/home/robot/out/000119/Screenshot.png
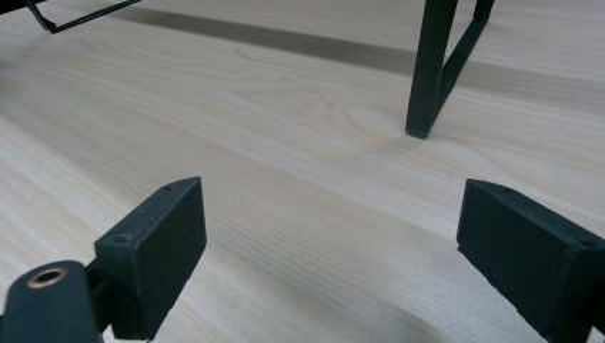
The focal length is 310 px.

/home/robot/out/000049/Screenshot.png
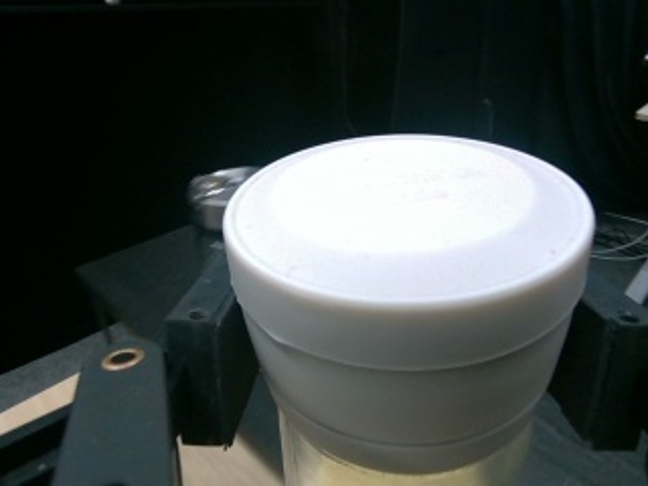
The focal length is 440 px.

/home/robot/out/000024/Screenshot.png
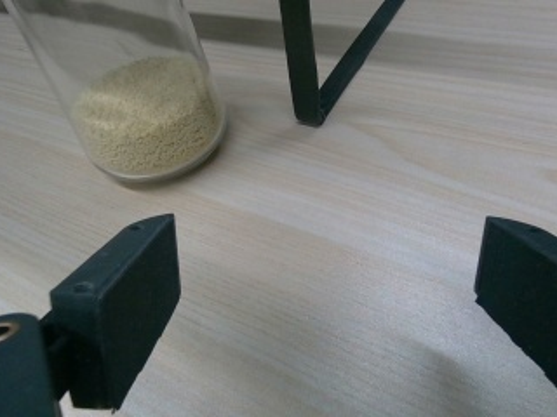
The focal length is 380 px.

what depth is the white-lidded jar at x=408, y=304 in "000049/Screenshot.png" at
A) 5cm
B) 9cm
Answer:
A) 5cm
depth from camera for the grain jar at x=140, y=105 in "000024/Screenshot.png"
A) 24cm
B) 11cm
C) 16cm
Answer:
B) 11cm
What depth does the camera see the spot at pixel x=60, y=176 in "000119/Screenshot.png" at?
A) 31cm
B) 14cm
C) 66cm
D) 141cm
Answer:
B) 14cm
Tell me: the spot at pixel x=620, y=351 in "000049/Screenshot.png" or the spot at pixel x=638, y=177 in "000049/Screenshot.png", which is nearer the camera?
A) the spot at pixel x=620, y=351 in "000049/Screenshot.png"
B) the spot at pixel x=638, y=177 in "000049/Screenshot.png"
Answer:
A) the spot at pixel x=620, y=351 in "000049/Screenshot.png"
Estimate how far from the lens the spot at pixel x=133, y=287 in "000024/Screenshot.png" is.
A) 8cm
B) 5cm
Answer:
B) 5cm
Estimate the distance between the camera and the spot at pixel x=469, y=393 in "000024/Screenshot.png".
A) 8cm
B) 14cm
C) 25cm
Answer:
A) 8cm
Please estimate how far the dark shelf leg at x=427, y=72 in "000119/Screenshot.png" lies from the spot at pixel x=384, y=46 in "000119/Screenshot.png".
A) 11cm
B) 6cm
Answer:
A) 11cm
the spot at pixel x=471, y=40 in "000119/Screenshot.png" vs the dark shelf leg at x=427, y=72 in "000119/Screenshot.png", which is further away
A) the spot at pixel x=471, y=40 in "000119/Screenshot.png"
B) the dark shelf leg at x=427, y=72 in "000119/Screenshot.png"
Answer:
A) the spot at pixel x=471, y=40 in "000119/Screenshot.png"
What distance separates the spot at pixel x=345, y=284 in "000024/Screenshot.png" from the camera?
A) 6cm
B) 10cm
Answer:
B) 10cm
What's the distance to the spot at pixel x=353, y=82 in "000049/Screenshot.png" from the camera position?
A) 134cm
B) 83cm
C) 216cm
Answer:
A) 134cm
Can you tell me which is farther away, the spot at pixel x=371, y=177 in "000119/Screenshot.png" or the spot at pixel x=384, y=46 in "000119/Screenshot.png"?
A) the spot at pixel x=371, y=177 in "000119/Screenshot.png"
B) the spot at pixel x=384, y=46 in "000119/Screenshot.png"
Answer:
B) the spot at pixel x=384, y=46 in "000119/Screenshot.png"
